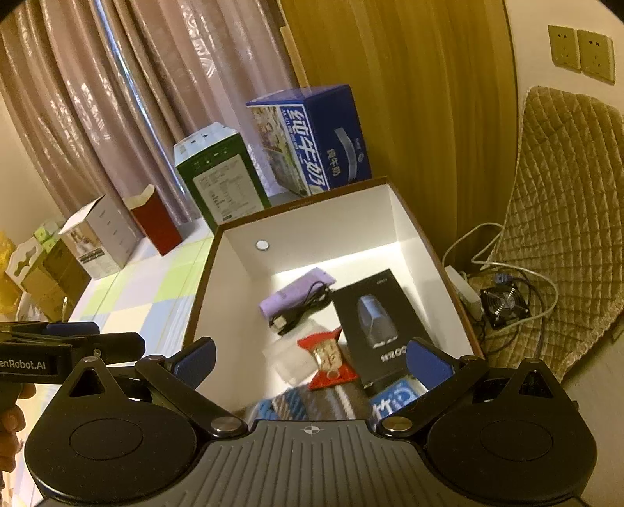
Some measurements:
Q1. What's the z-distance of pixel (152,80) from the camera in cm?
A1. 104.3 cm

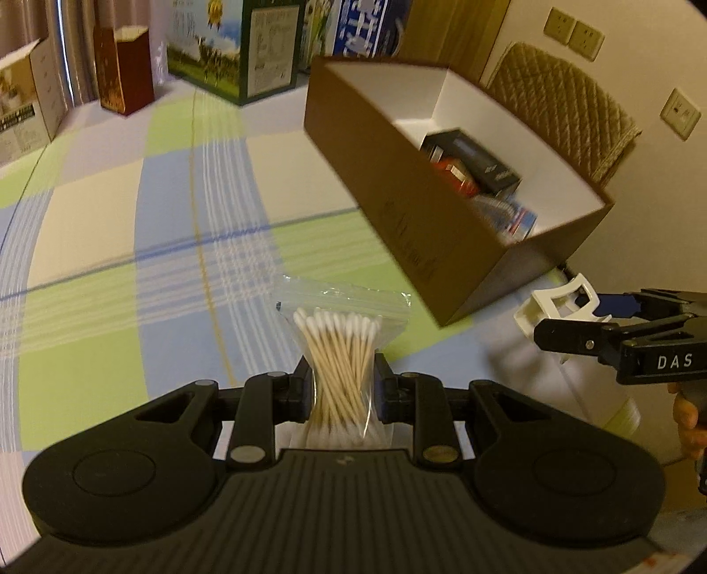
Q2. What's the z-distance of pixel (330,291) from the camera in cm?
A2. 17.2 cm

